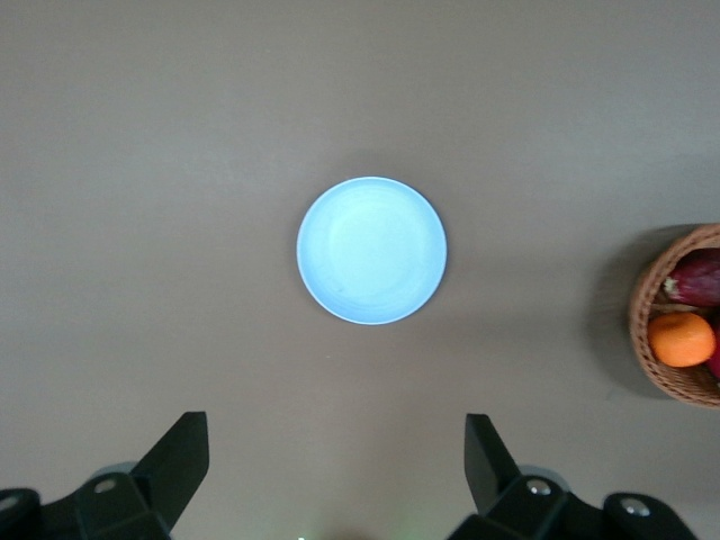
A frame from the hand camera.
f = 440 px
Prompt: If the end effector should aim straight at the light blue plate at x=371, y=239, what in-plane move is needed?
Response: Translate 2.1 cm to the right and 7.3 cm up.

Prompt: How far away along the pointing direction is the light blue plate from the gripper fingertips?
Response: Roughly 44.3 cm.

